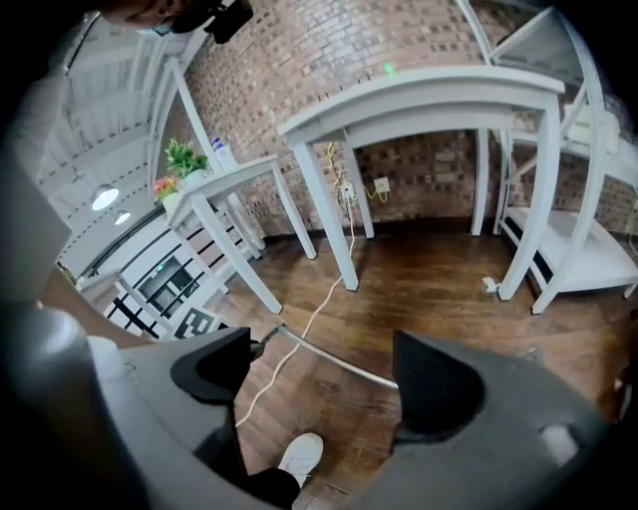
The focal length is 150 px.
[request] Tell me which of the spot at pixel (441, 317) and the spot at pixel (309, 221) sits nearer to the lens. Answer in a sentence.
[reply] Looking at the spot at pixel (441, 317) and the spot at pixel (309, 221), what sits nearer the lens is the spot at pixel (441, 317).
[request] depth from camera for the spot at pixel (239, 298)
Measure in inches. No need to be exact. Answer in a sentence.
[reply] The depth at the spot at pixel (239, 298) is 42 in.
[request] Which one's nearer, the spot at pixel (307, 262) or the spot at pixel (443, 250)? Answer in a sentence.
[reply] Comparing the spot at pixel (307, 262) with the spot at pixel (443, 250), the nearer to the camera is the spot at pixel (443, 250).
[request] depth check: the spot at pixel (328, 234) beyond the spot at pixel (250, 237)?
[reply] no
